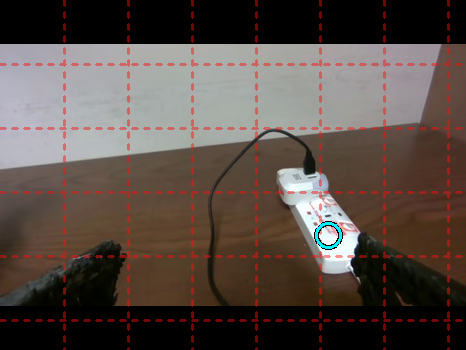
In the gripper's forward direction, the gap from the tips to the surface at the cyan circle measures 15.7 centimetres.
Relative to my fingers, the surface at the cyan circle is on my right.
